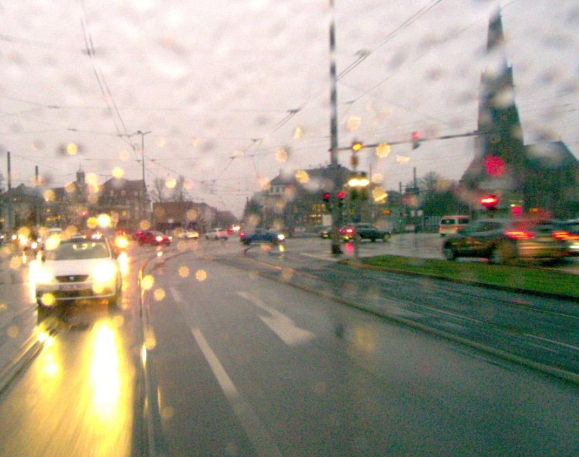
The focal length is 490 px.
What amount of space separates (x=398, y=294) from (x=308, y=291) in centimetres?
207

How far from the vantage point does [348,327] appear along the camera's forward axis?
8.35 meters

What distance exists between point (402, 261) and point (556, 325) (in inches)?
451

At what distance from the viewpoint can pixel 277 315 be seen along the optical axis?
9362mm

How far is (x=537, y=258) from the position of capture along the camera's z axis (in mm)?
17231

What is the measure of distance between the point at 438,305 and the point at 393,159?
10.3 meters

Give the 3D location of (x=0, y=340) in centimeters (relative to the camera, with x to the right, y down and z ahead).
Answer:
(-460, 180, 695)

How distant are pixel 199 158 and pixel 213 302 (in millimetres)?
24018

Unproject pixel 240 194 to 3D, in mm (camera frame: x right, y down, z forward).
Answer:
(-7170, -4453, 65580)

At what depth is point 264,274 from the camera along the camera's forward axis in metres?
17.1

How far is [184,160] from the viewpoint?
28.1 m

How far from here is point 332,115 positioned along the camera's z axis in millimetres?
26204

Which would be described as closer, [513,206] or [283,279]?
[283,279]

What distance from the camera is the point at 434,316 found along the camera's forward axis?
9.45 m

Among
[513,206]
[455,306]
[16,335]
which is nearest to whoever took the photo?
[16,335]

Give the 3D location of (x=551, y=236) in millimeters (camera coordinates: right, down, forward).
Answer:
(7355, 236, 17249)

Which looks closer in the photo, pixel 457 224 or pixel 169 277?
pixel 169 277

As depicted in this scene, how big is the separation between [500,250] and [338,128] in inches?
434

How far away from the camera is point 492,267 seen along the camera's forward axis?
671 inches

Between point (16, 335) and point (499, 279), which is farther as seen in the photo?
point (499, 279)

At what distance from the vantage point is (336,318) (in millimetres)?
9060

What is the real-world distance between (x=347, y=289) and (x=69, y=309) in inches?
273

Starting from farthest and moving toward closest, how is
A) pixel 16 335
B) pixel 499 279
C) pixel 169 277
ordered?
pixel 169 277
pixel 499 279
pixel 16 335
